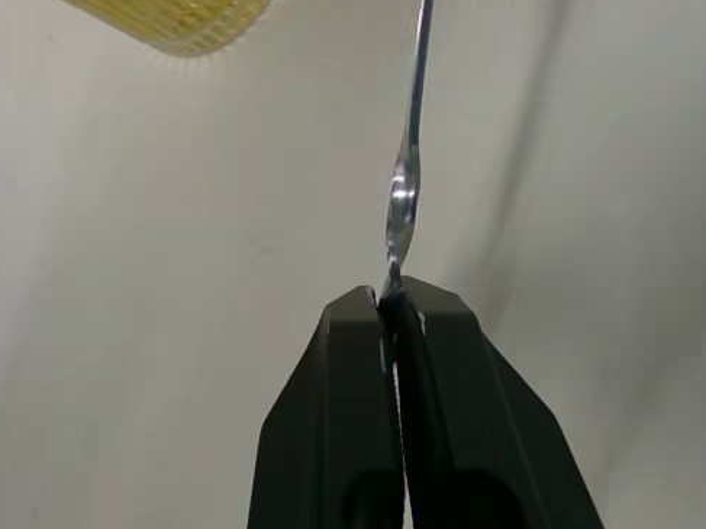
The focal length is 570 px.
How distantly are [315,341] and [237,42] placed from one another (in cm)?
13.3

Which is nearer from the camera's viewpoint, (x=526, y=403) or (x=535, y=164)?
(x=526, y=403)

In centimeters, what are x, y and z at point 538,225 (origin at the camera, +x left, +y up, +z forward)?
(-4.2, 0.9, 13.2)

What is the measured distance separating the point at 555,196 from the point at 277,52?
95 millimetres

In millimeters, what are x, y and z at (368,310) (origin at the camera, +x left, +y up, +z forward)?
(-2, -7, 81)

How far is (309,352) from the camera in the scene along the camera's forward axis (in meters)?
0.08

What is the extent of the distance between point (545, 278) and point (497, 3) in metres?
0.07

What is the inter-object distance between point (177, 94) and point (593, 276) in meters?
0.14

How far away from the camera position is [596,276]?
0.410ft

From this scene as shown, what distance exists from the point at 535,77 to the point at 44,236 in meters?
0.18

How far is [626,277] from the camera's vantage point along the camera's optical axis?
0.401ft

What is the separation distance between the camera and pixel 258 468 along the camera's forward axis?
2.49 inches

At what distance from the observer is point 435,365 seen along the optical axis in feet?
0.23

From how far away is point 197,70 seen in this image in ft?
0.61

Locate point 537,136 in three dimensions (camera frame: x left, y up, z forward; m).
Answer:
(-0.043, 0.030, 0.133)

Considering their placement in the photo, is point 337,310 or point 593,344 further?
point 593,344

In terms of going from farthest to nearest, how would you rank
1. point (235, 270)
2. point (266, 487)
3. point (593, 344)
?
point (235, 270) > point (593, 344) > point (266, 487)

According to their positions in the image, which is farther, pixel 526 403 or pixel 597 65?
pixel 597 65

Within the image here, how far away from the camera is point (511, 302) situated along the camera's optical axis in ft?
0.43

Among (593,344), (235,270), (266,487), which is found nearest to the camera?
(266,487)

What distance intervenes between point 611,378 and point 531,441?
6.7cm

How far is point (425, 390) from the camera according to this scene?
68 millimetres

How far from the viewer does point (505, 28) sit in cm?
13.8
